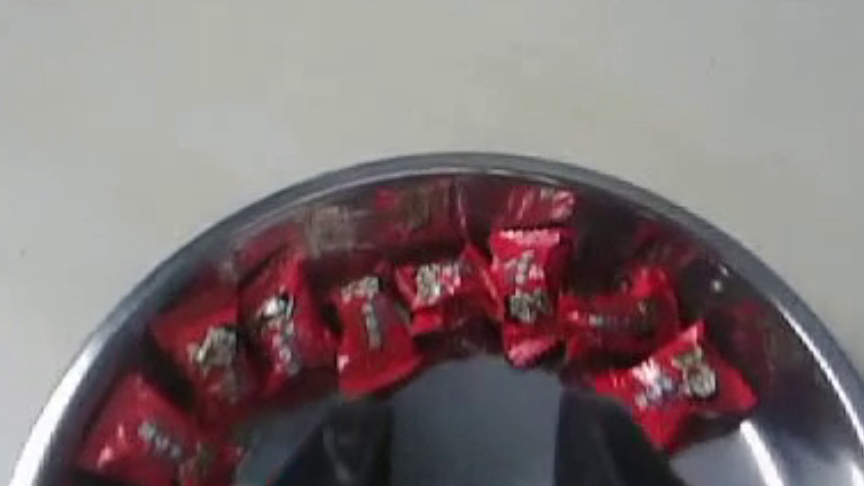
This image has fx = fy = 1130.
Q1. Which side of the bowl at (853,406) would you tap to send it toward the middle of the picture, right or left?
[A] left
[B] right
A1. [B]

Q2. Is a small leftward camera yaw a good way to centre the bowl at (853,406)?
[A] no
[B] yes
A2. [A]

